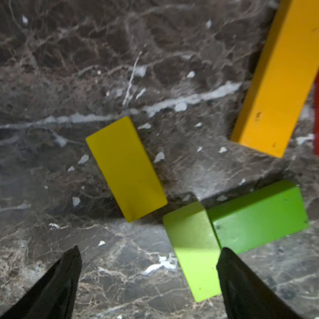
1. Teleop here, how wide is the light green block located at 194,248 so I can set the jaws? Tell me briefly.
About 2.9 cm, judging by the image.
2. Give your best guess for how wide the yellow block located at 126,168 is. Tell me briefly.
3.1 cm, roughly.
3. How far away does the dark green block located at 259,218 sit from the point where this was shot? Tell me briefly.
Depth: 11.8 cm.
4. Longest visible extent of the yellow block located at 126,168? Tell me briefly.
Estimated 6.0 cm.
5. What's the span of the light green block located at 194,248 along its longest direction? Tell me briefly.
About 6.3 cm.
